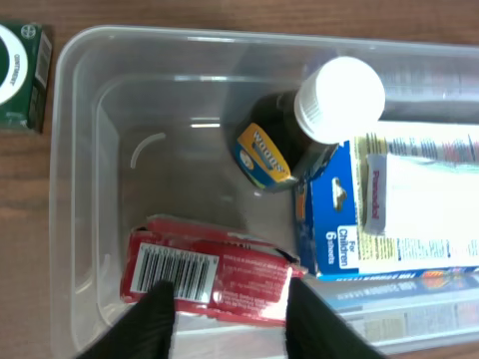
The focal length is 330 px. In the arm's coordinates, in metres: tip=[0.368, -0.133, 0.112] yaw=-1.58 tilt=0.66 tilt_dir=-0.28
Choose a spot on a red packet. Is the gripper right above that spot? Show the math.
Red packet: pixel (230, 272)
Spot straight below the gripper: (202, 281)
Error right in the picture ≈ 0.010 m
Error up in the picture ≈ 0.003 m
Picture right, in the arm's axes = (cos(yaw), sin(yaw)) = (cos(-1.58), sin(-1.58)) = (-0.009, -1.000)
Picture up, in the arm's axes = (-sin(yaw), cos(yaw)) = (1.000, -0.009)
Move = error right × picture right + error up × picture up = 0.010 × (-0.009, -1.000) + 0.003 × (1.000, -0.009) = (0.003, -0.010) m
New position = tip + move = (0.368, -0.133) + (0.003, -0.010) = (0.371, -0.143) m
Length of the move = √(0.003² + (-0.010)²) = 0.010 m
Lined up (within 0.02 m)? 0.010 < 0.02, so yes
